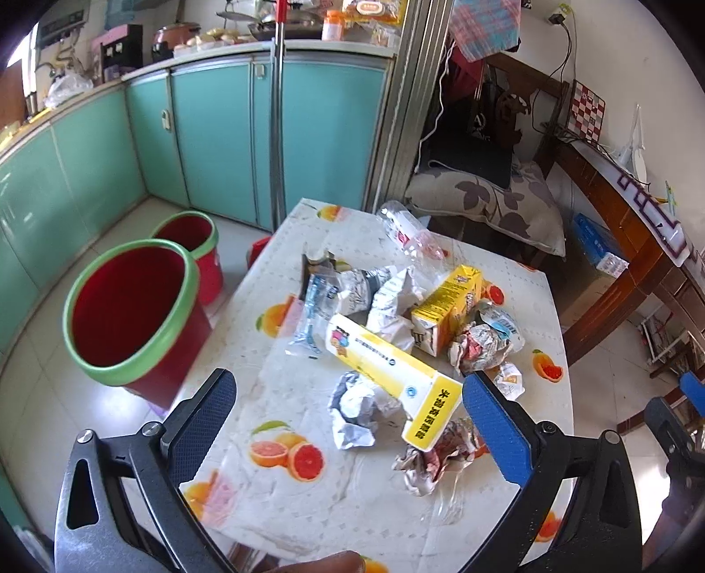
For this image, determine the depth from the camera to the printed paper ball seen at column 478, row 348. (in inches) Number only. 11.1
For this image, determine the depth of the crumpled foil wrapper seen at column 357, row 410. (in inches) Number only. 8.8
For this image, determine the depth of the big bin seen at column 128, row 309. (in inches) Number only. 15.2
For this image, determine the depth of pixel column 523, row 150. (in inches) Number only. 34.0
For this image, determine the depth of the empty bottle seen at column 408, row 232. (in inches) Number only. 15.9
